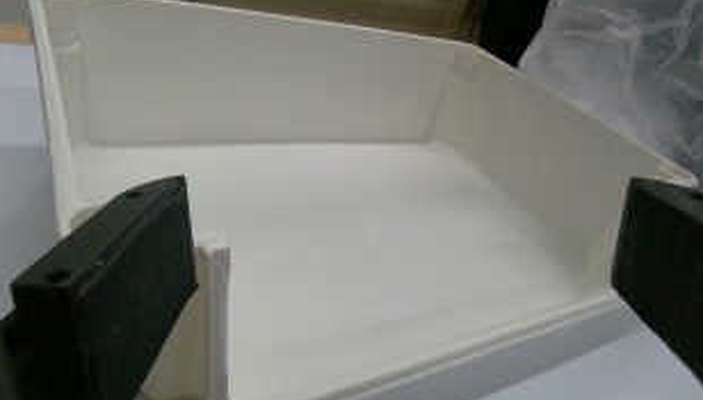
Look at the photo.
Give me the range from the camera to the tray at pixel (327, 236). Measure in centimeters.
It's roughly 26.8 cm from the lens.
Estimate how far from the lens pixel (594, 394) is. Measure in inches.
Close to 8.9 in.
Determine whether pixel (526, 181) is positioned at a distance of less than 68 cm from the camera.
Yes.
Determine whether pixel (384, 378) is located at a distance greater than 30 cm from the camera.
No.
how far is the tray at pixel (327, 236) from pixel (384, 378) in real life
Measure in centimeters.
Estimated: 11.1 cm.
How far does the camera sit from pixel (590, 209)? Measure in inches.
It's roughly 12.0 in from the lens.
